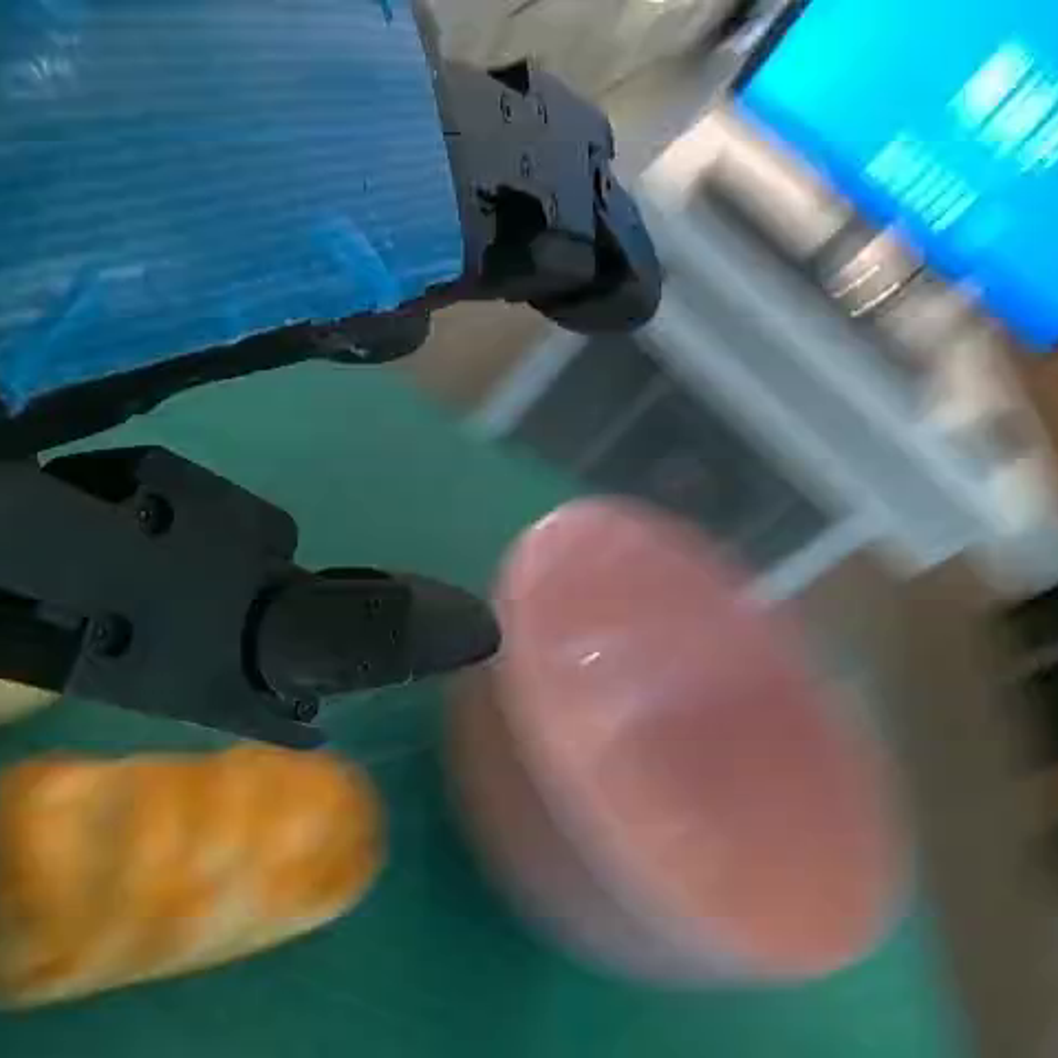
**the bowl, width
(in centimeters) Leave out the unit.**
17.2

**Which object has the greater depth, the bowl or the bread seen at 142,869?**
bowl

